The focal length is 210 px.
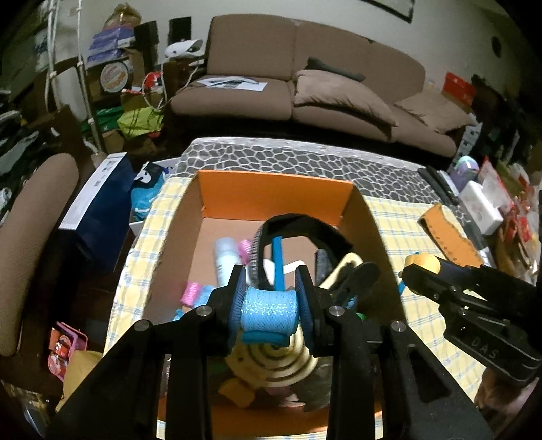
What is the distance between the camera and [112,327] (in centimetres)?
19.2

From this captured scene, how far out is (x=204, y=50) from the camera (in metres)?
1.121

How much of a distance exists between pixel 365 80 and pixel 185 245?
1.632 m

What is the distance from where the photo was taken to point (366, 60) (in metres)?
1.098

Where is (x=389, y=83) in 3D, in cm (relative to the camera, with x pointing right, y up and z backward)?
(93.5, 105.0, -118.3)

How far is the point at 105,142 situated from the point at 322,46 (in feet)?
5.336

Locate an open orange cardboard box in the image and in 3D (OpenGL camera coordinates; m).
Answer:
(274, 193), at (0.007, 0.037, -0.305)

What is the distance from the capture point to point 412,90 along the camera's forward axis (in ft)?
3.913

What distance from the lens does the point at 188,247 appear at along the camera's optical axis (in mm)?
268

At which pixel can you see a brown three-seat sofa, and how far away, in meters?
(314,74), 0.877 meters

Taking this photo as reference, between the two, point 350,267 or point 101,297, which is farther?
point 101,297

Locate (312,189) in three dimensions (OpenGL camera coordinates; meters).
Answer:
(0.062, 0.042, -0.299)

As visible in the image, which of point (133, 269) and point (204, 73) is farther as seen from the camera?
point (204, 73)

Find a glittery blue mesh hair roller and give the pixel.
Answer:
(267, 311)

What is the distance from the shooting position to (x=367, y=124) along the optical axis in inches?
35.06

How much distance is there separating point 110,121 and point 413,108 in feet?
7.089

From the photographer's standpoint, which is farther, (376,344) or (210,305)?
(210,305)

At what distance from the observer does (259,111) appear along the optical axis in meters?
0.881

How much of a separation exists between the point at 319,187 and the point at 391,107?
1403mm

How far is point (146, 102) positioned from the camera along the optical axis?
2.912ft
